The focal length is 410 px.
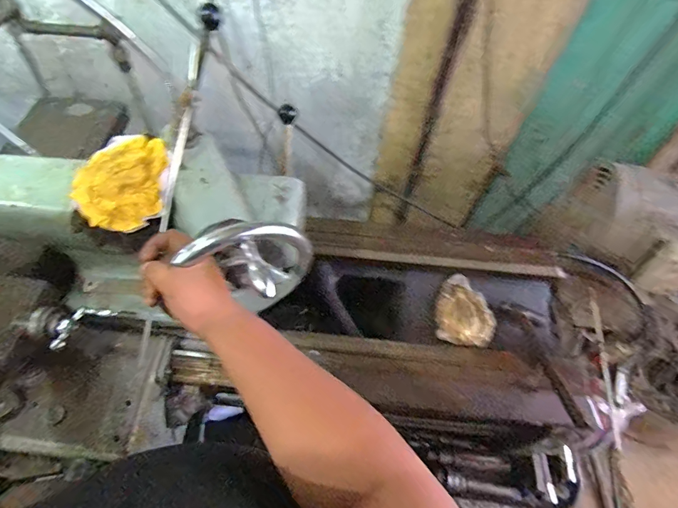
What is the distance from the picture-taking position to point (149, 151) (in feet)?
1.86

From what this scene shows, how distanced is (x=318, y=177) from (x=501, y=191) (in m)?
0.60

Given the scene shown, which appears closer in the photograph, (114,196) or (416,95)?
(114,196)

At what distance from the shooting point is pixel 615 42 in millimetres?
990

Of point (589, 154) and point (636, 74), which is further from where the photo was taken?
point (589, 154)

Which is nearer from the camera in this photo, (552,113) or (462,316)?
(462,316)

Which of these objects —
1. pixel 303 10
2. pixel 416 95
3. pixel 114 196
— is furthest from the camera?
pixel 416 95

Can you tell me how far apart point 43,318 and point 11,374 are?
114mm

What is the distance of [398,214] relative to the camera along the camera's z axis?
1.49 meters

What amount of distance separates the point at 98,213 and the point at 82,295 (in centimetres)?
21.8

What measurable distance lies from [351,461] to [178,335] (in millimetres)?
473

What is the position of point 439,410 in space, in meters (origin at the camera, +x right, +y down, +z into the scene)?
(0.182, 0.286, 0.761)

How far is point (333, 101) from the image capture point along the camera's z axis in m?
1.18

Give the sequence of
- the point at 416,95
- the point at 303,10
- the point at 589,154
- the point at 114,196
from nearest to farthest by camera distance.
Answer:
the point at 114,196
the point at 303,10
the point at 416,95
the point at 589,154

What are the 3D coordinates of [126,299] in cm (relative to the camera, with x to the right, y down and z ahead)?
(-36.9, 7.9, 68.3)

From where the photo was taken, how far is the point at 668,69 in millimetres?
1014

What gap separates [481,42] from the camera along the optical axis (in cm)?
93.3

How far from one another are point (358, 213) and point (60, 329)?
108.8 cm

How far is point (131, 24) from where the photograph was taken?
3.265ft

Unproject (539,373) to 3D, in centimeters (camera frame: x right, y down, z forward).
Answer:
(34.5, 20.8, 73.4)

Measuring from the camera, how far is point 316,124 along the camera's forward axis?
48.99 inches

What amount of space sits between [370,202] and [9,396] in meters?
1.15

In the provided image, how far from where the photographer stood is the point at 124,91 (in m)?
1.21
